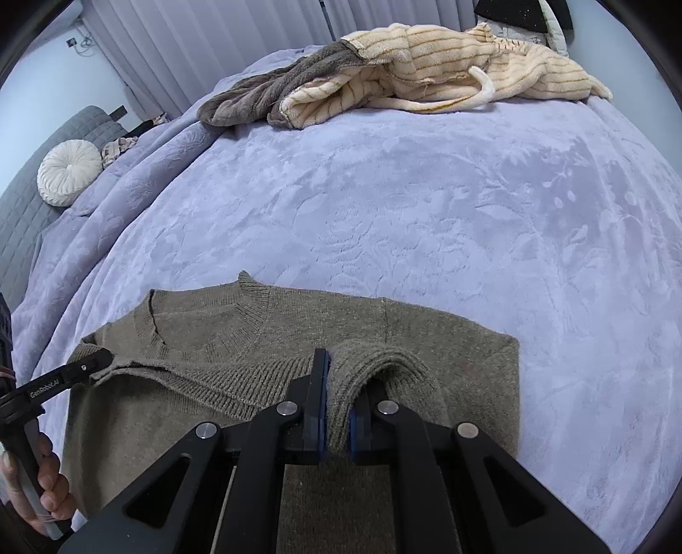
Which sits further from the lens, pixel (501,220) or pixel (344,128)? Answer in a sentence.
Of pixel (344,128) and pixel (501,220), the one sitting further away is pixel (344,128).
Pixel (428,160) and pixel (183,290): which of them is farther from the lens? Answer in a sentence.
When pixel (428,160) and pixel (183,290) are compared by camera distance, the farther is pixel (183,290).
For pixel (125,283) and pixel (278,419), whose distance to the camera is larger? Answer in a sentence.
For pixel (125,283) versus pixel (278,419), the deeper object is pixel (125,283).
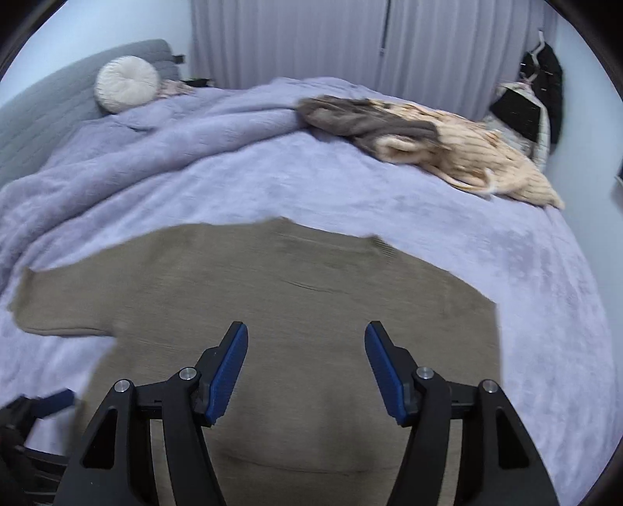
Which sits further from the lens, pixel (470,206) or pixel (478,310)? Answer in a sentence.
Of pixel (478,310) and pixel (470,206), the one sitting further away is pixel (470,206).
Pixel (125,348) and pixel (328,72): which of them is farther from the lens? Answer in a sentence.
When pixel (125,348) and pixel (328,72) are compared by camera distance, the farther is pixel (328,72).
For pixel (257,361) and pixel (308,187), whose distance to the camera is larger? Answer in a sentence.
For pixel (257,361) versus pixel (308,187), the deeper object is pixel (308,187).
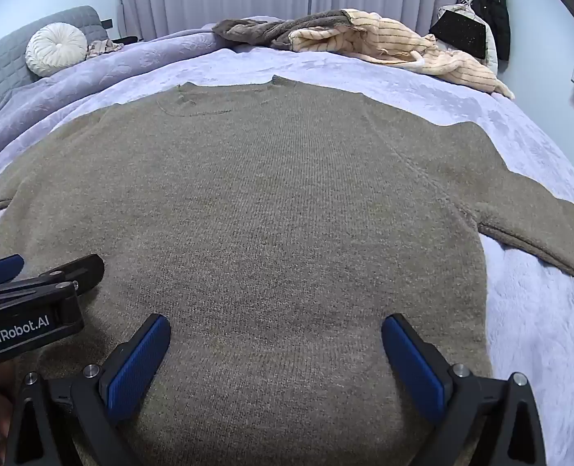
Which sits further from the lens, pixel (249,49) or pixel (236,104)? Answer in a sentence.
Of pixel (236,104) and pixel (249,49), the one sitting further away is pixel (249,49).
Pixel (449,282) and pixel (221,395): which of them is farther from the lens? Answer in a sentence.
When pixel (449,282) and pixel (221,395) are compared by camera distance, the farther is pixel (449,282).
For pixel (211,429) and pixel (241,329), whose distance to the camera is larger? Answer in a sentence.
For pixel (211,429) versus pixel (241,329), the deeper object is pixel (241,329).
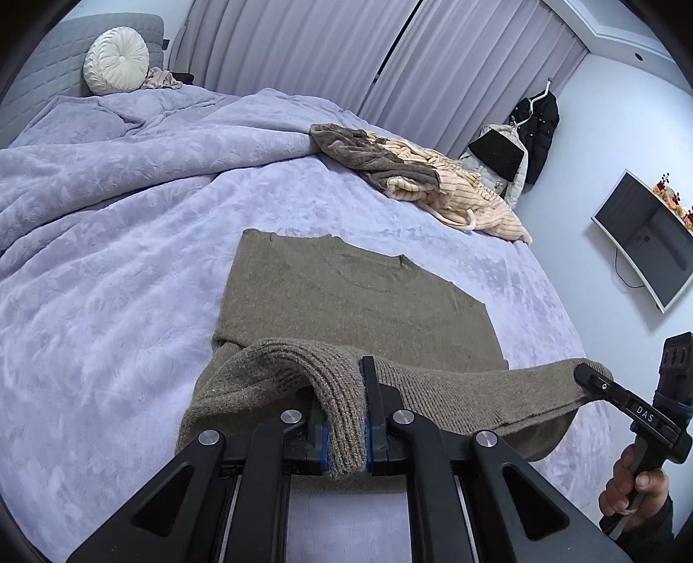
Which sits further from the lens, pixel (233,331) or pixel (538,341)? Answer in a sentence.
Of pixel (538,341) and pixel (233,331), the one sitting further away is pixel (538,341).
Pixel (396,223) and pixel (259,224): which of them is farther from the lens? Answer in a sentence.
When pixel (396,223) and pixel (259,224) are compared by camera distance, the farther is pixel (396,223).
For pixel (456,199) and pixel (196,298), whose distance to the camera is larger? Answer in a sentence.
For pixel (456,199) versus pixel (196,298), the deeper object is pixel (456,199).
